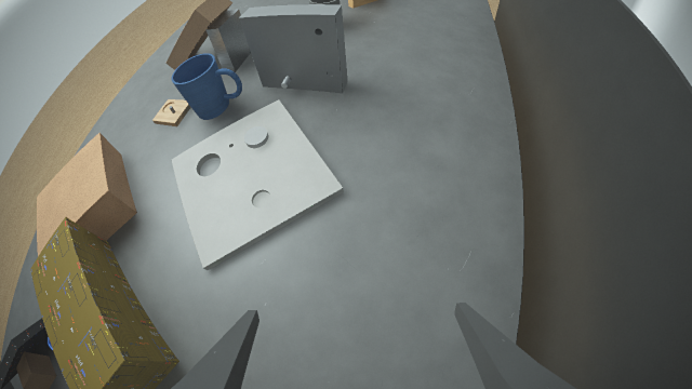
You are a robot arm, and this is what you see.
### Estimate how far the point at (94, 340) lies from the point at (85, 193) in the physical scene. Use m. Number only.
0.250

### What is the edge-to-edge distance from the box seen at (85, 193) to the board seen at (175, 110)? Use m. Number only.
0.097

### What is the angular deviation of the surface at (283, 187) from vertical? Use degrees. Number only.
90

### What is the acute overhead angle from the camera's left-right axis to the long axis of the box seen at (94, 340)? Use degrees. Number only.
40

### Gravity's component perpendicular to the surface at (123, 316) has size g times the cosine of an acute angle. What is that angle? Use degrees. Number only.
90

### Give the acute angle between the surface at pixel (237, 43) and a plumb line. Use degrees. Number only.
0

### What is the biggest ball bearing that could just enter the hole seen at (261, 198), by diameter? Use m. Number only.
0.028

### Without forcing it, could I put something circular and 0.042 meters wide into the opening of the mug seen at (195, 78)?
yes

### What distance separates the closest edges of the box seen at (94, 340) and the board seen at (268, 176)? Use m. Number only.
0.118

